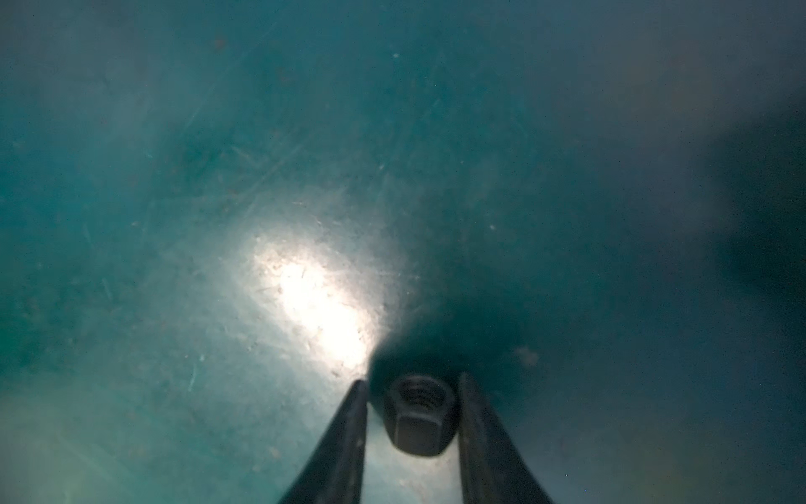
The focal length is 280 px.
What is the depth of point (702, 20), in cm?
8.1
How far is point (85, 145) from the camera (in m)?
0.11
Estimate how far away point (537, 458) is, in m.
0.09
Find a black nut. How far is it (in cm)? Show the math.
Pixel: (421, 405)
Edges: (383, 415), (458, 415)
Apparent size = 458 - 383 = 75 px
Physical size ≈ 2.2 cm
Distance = focal length · physical size / apparent size = 280 · 2.2 / 75 = 8.2 cm
